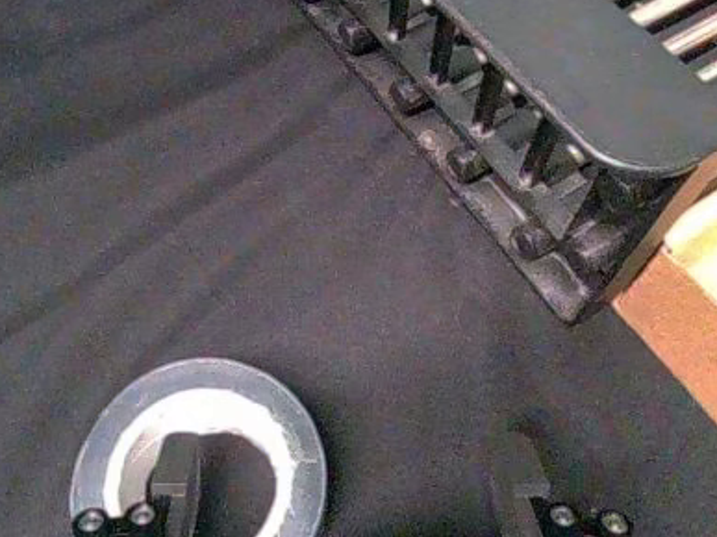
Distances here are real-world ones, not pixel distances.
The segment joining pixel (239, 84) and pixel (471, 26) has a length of 4.9 inches.
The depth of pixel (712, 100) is 5.4 inches.
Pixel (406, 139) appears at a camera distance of 9.6 inches.
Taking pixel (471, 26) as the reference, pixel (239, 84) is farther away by 4.1 inches.
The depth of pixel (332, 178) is 9.3 inches.
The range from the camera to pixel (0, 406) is 7.9 inches.
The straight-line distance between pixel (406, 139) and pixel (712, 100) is 4.6 inches.
